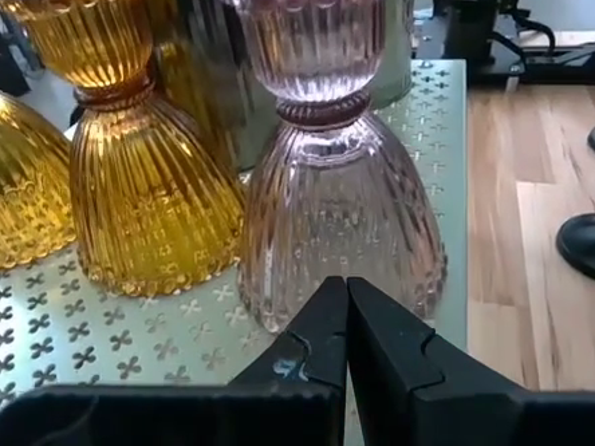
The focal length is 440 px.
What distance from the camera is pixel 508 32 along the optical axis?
0.542 m

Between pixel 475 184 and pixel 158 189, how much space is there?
32.5 centimetres

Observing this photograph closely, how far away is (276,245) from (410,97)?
15.3 cm

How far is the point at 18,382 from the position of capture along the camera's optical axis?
127 millimetres

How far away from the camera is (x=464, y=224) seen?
15.6 centimetres

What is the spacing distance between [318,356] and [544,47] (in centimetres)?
62.5

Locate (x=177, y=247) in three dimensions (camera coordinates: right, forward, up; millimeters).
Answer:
(-40, 145, -8)

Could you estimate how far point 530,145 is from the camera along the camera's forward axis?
0.426m

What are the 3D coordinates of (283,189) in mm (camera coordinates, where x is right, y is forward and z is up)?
(-4, 115, 9)

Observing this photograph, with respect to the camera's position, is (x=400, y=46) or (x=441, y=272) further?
(x=400, y=46)

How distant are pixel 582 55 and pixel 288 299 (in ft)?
1.774

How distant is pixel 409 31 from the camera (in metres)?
0.219

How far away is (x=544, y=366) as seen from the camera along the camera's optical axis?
0.826ft

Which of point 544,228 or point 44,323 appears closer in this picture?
point 44,323

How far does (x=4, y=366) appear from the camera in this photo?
0.432ft

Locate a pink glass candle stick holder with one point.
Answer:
[323, 214]

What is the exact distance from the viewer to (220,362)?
12.3 cm

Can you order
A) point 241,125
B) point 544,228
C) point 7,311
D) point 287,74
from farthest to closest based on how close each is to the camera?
point 544,228
point 241,125
point 7,311
point 287,74
